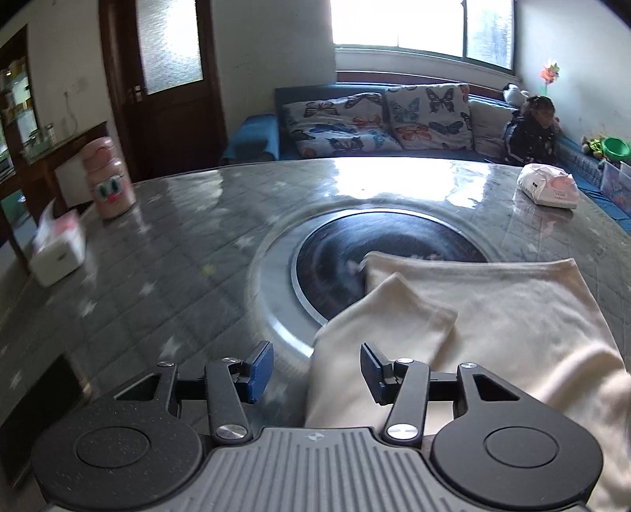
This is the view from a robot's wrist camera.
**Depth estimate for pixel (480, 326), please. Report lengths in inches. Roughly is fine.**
10 in

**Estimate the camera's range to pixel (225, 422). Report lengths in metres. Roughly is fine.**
0.06 m

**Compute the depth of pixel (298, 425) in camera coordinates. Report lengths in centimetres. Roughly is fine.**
19 cm

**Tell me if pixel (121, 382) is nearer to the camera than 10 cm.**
nope

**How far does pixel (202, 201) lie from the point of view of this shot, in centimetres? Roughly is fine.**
46 cm

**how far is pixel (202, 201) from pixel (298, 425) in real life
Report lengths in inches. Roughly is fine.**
16 in

